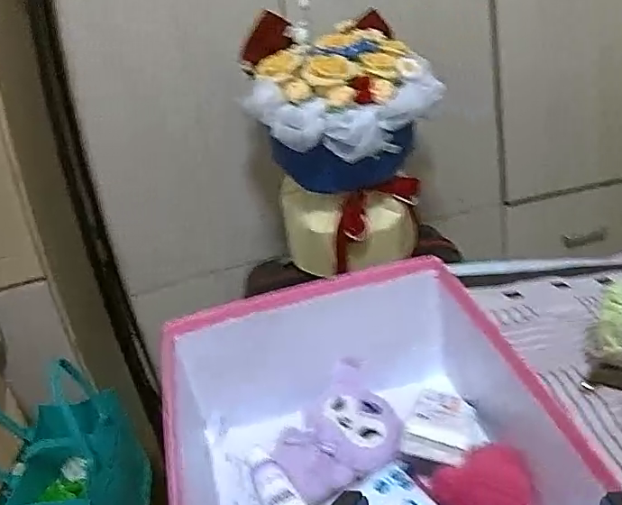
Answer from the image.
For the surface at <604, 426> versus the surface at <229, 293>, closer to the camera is the surface at <604, 426>.
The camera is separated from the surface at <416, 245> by 106 centimeters.
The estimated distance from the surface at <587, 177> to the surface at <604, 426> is 88 centimeters.
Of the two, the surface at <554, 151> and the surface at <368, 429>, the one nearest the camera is the surface at <368, 429>.
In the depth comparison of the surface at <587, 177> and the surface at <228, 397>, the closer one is the surface at <228, 397>.
